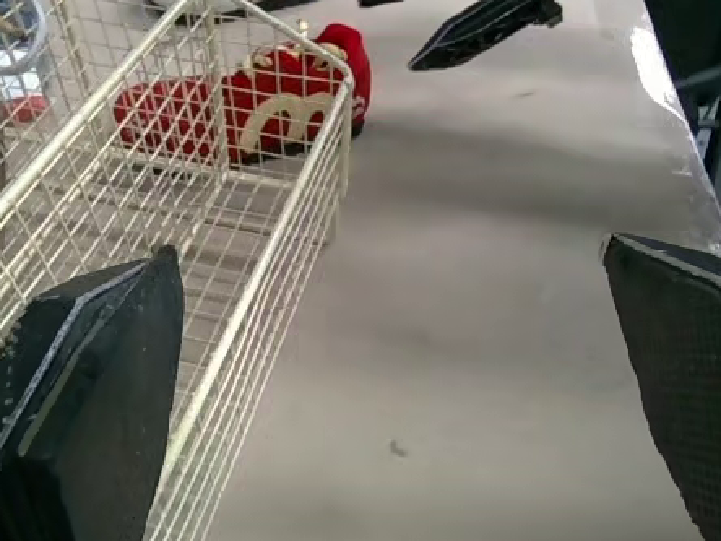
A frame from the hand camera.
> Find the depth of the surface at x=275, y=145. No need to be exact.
Approx. 390 mm
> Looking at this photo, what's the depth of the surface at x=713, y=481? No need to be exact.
Approx. 78 mm
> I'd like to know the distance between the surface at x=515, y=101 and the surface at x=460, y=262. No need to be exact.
Approx. 161 mm
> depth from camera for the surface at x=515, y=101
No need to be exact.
Approx. 442 mm
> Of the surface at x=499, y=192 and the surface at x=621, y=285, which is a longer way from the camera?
The surface at x=499, y=192
